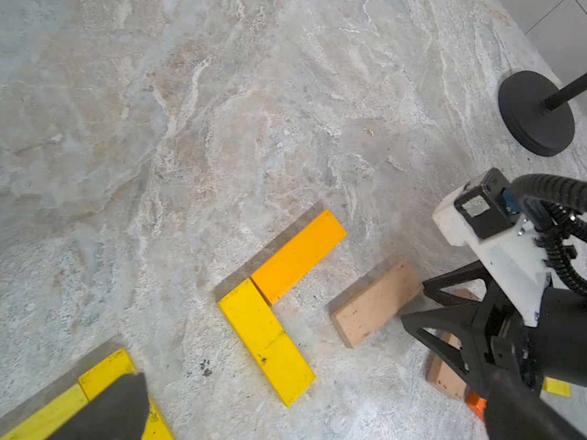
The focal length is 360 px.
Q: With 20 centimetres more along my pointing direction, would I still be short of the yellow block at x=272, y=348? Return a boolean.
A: False
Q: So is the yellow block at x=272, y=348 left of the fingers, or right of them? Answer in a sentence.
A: Relative to the end effector, the yellow block at x=272, y=348 falls on the left.
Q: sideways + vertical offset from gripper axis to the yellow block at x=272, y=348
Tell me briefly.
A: Move 3.3 centimetres left and 13.8 centimetres down.
